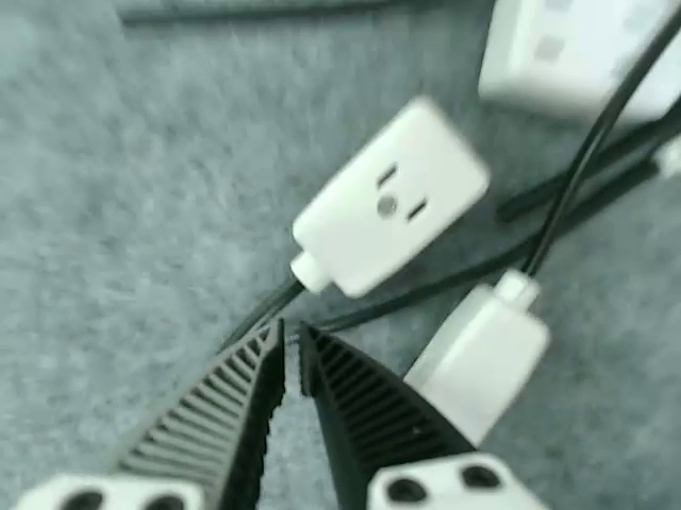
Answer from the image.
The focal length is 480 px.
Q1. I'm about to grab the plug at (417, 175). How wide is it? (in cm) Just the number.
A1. 3

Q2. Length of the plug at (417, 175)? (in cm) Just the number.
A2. 6

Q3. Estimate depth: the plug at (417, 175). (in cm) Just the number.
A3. 13

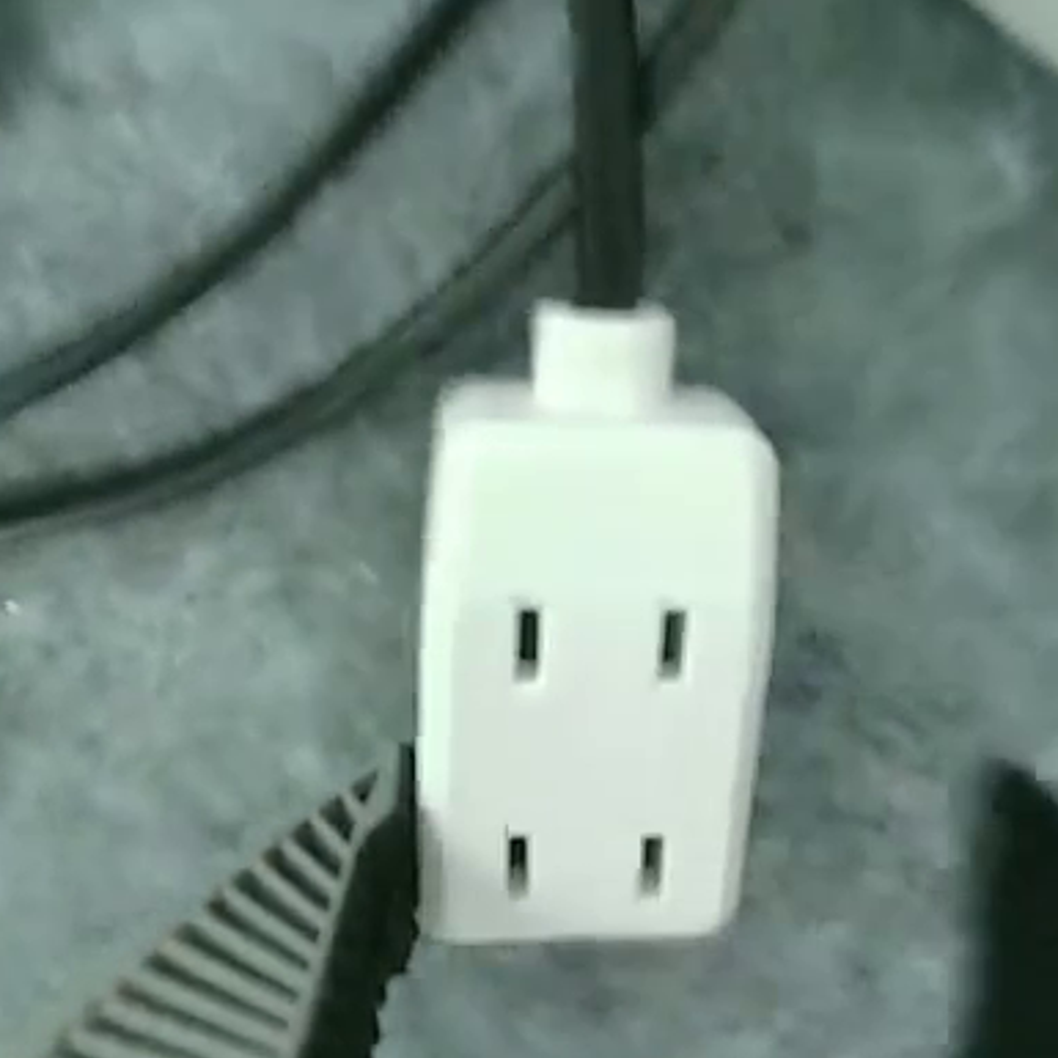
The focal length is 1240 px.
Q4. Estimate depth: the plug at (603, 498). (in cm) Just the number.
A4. 9

